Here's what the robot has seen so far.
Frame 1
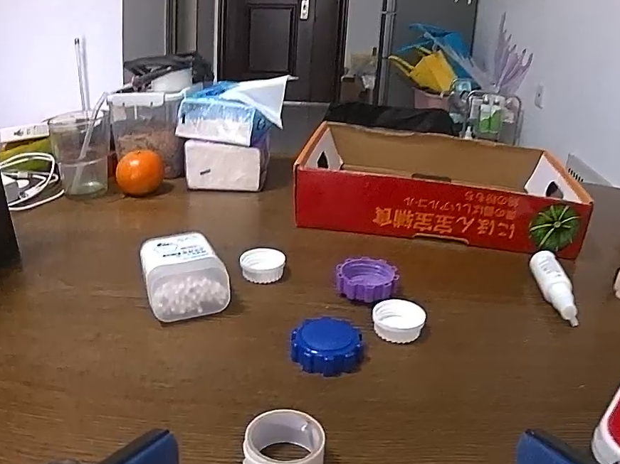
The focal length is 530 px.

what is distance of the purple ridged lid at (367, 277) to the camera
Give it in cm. 47.7 centimeters
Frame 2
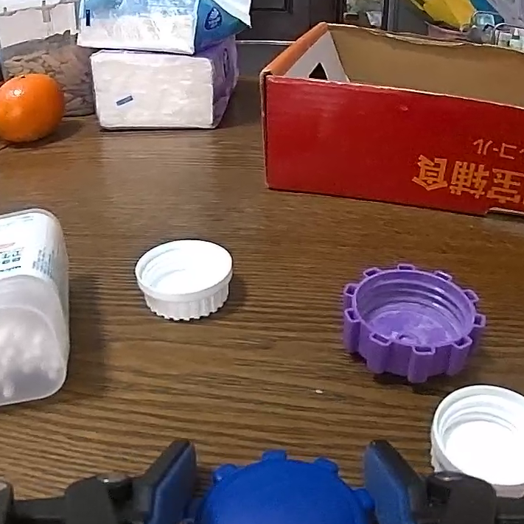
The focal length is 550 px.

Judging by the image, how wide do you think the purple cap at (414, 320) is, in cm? 5.2 centimeters
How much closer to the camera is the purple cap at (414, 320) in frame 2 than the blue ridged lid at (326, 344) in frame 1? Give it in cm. 17.1 centimeters
